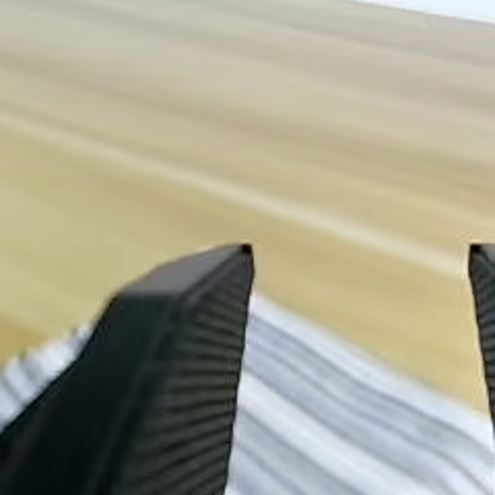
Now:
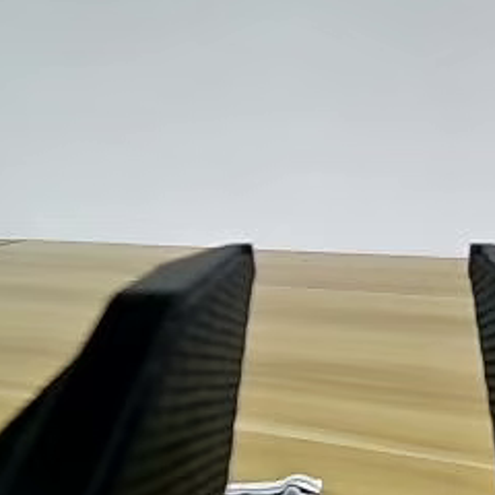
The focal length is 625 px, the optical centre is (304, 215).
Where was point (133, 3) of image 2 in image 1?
out of view
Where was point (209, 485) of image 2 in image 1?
on the gripper
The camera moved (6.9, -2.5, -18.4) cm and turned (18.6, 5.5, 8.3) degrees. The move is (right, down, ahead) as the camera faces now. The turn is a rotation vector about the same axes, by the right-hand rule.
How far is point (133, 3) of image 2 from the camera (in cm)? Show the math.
Same point in image 1: out of view, so can't triangulate
Depth ≈ 67.3 cm
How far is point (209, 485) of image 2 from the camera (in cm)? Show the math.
Same point in image 1: it moves with the camera, so can't triangulate
Depth ≈ 7.7 cm
